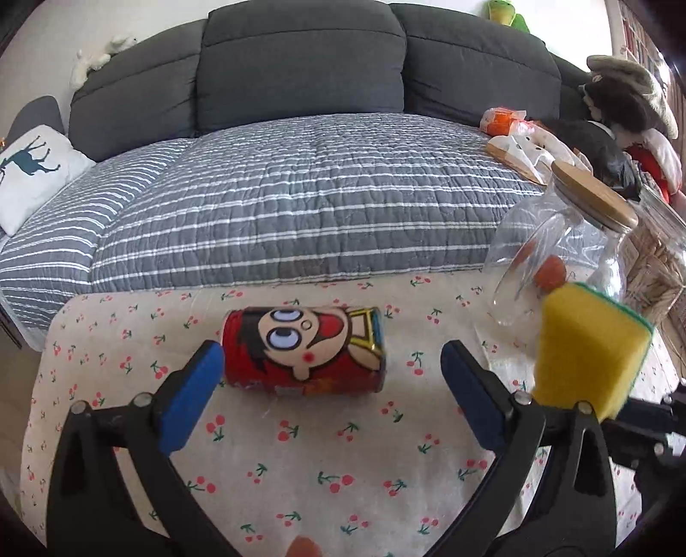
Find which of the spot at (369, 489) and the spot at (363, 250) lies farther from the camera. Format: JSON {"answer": "spot at (363, 250)"}
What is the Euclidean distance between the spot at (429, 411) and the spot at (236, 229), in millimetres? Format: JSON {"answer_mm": 200}
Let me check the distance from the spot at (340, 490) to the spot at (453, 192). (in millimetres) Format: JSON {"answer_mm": 248}
